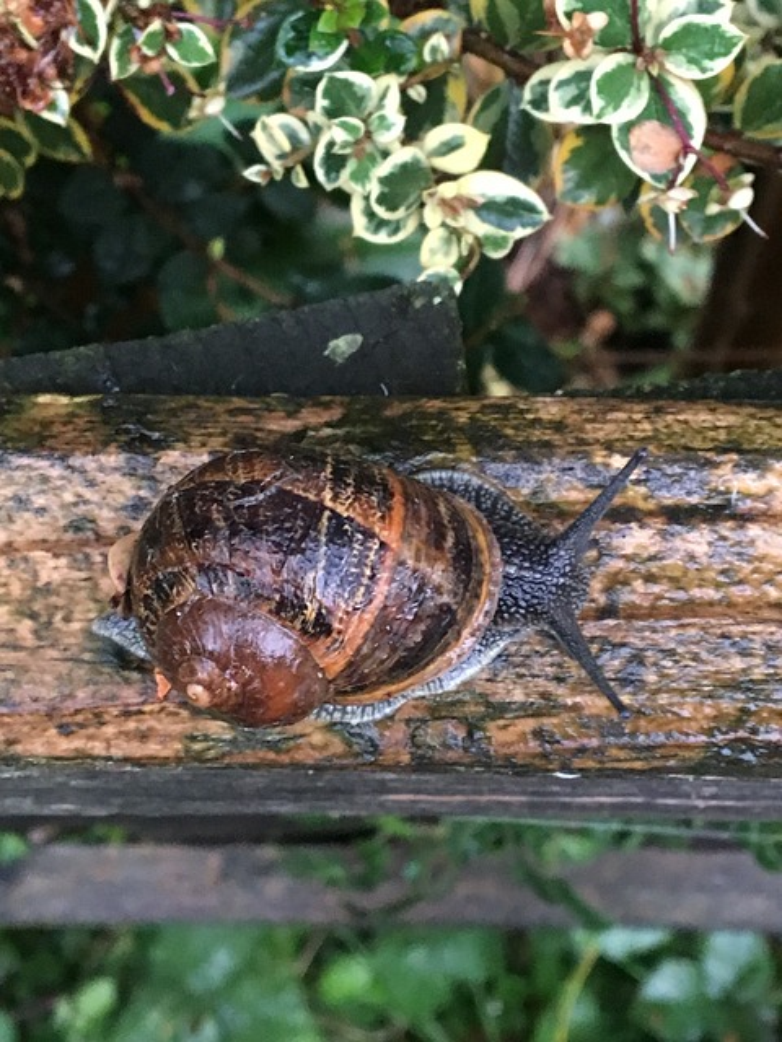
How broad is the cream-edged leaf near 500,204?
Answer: 0.8 centimeters
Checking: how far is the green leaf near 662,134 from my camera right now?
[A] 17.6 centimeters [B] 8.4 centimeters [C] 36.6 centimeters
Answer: A
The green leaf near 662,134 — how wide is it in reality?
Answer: 1.0 centimeters
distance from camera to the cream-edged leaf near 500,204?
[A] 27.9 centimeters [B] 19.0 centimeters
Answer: B
